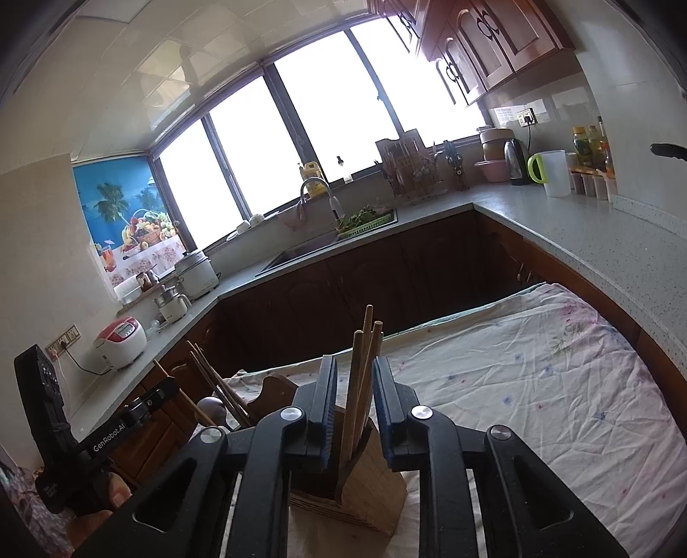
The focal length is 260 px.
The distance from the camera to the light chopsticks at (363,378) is 14.6 centimetres.
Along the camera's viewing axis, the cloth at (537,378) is 27.2 centimetres out.
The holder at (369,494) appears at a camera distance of 15.9 centimetres.
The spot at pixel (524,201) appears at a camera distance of 75.8 centimetres.
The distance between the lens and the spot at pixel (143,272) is 146.2 centimetres.
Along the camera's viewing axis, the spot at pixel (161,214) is 182.4 centimetres out.
